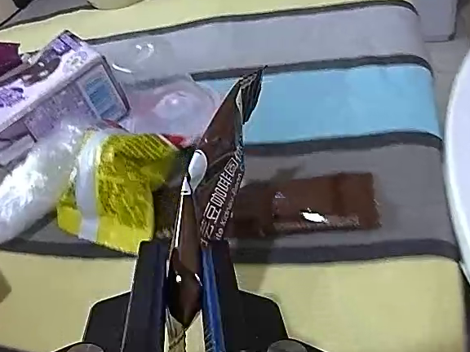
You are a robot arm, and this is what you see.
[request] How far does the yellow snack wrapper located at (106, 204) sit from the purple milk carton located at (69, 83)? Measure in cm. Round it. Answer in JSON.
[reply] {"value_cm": 7}
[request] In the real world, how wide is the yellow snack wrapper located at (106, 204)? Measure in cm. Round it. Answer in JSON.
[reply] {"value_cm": 3}
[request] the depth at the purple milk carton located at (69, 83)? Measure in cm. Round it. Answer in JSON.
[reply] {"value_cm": 23}
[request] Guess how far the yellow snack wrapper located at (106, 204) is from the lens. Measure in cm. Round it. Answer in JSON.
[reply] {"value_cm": 20}
